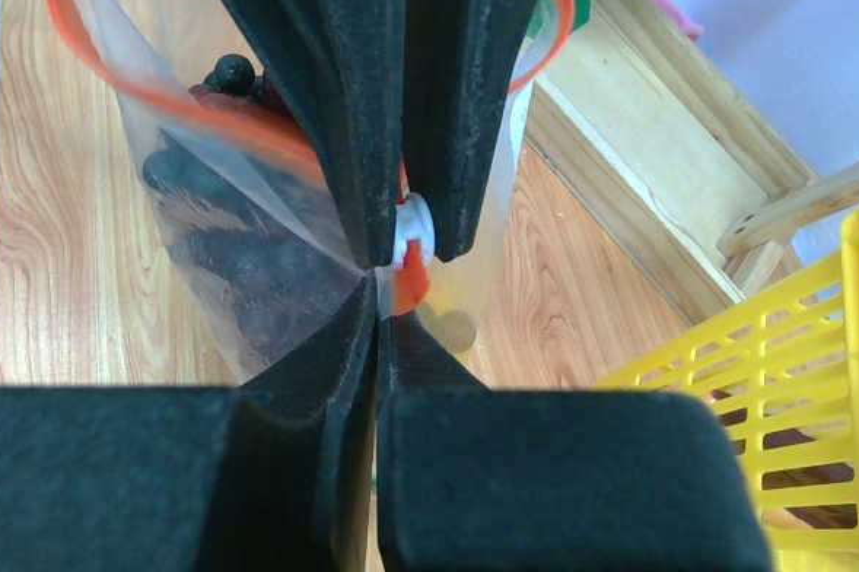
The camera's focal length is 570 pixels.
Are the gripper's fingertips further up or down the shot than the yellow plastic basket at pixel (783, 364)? Up
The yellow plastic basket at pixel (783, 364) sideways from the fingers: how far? Right by 6.9 inches
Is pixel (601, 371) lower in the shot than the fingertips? Yes
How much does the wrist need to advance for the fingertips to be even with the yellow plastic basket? 1.2 inches
